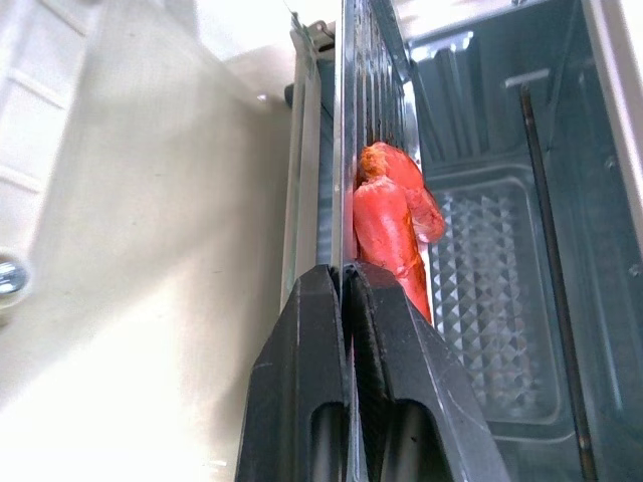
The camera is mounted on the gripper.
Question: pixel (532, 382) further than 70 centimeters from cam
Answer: No.

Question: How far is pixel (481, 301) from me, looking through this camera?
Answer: 32.1 centimeters.

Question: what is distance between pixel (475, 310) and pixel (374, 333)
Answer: 28.2 centimeters.

